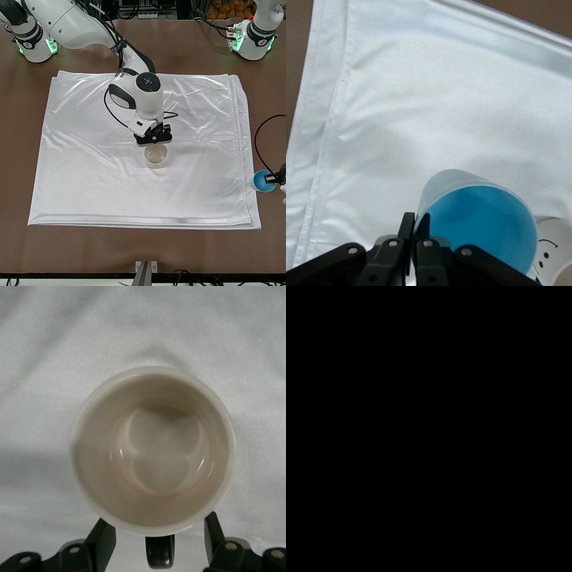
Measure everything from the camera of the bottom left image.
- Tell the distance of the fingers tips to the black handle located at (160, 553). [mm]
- Looks like 38 millimeters.
